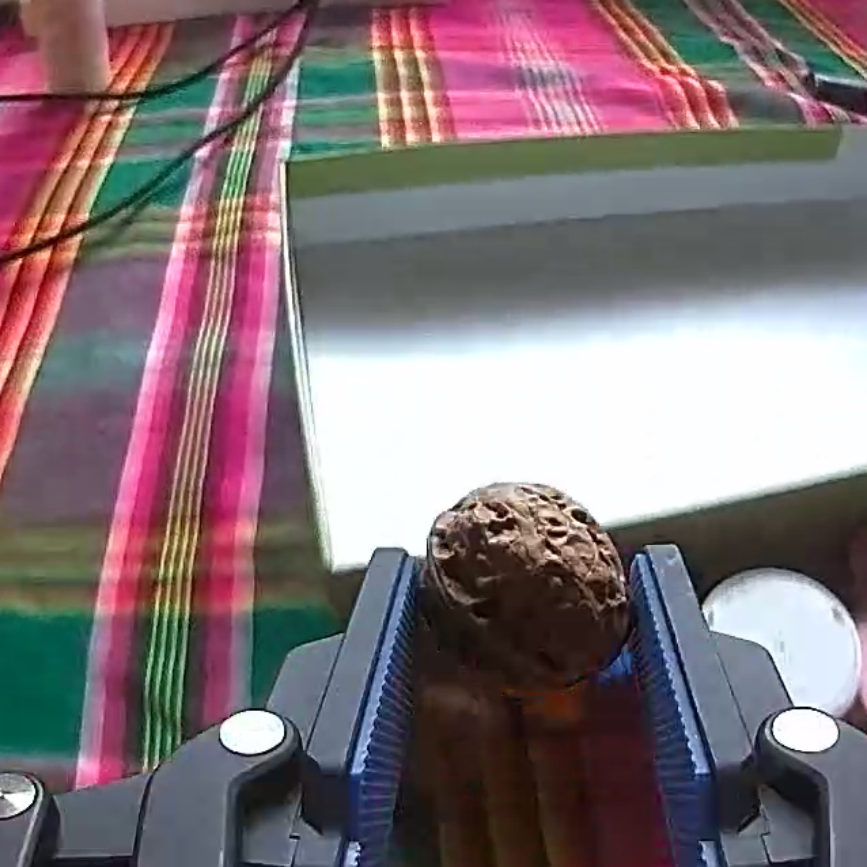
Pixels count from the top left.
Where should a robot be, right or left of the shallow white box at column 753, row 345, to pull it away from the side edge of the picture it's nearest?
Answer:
Left
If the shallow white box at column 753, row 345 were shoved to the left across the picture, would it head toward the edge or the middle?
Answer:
The middle
